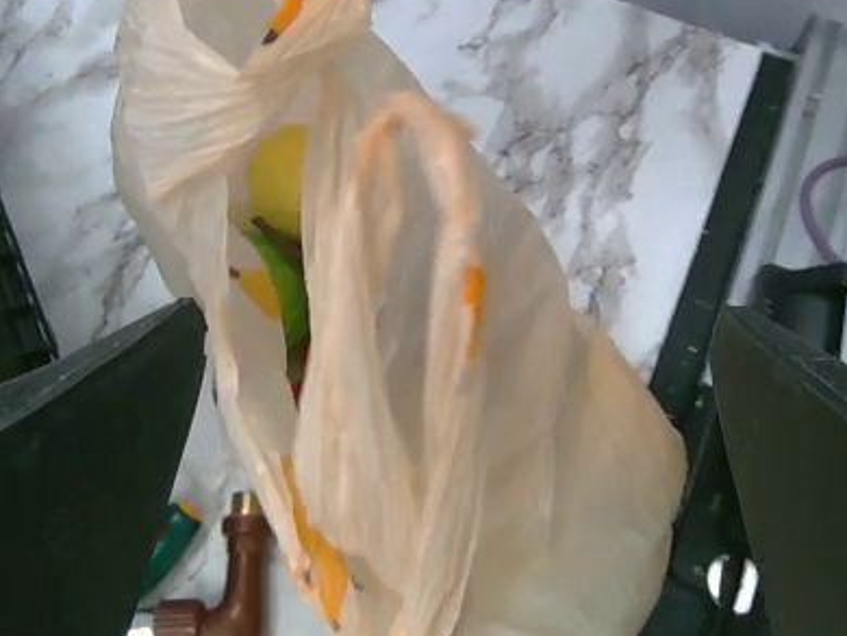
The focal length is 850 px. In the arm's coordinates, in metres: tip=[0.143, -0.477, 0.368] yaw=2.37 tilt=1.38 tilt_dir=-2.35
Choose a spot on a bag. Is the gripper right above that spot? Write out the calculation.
Bag: pixel (509, 493)
Spot straight below the gripper: (456, 457)
Offset right in the image ~ 0.019 m
Offset up in the image ~ 0.010 m (measured in the arm's xy plane; from this camera angle, the point appears below the landing spot)
Image right, in the arm's axes = (cos(yaw), sin(yaw)) = (cos(2.37), sin(2.37)) = (-0.717, 0.697)
Image up, in the arm's axes = (-sin(yaw), cos(yaw)) = (-0.697, -0.717)
Move = offset right * image right + offset up * image up = 0.019 * (-0.717, 0.697) + 0.010 * (-0.697, -0.717) = (-0.021, 0.006) m
New position = tip + move = (0.143, -0.477) + (-0.021, 0.006) = (0.122, -0.471) m
Length of the move = sqrt((-0.021)**2 + 0.006**2) = 0.022 m
Lined up (within 0.02 m)? 0.022 >= 0.02, so no
